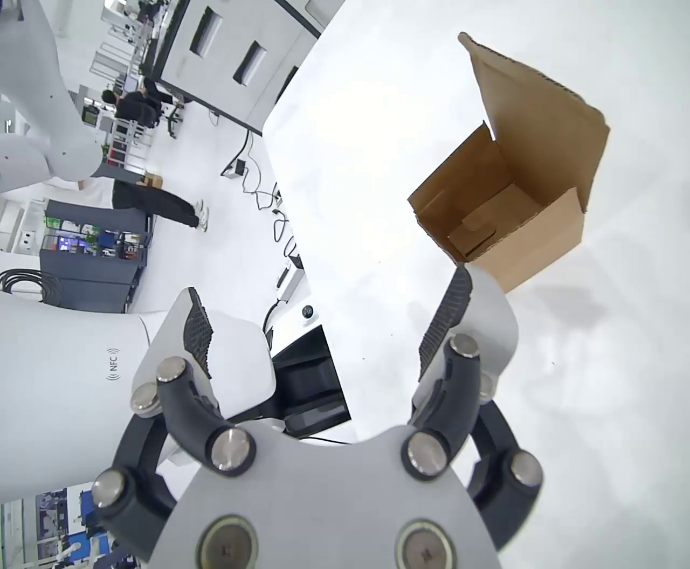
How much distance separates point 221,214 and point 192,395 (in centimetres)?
253.4

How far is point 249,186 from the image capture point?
80.25 inches

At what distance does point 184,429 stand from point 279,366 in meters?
0.808

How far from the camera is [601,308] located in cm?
18.1

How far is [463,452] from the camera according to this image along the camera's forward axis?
237 mm

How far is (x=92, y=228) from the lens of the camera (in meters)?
3.632

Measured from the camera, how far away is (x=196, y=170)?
9.524 feet

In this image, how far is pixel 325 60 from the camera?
1.503 feet

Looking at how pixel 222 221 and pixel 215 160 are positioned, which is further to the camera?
pixel 215 160

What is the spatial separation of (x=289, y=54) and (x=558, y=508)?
0.995 meters

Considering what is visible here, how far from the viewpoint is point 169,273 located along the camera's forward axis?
10.484 feet

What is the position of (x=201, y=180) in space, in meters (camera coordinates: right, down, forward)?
(-1.388, -1.060, 2.759)

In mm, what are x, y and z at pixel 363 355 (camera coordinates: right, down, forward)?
(41, 101, 340)

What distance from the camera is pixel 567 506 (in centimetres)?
17.6

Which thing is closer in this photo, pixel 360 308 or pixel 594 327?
pixel 594 327

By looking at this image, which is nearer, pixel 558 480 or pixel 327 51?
pixel 558 480

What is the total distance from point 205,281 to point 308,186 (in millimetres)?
2282
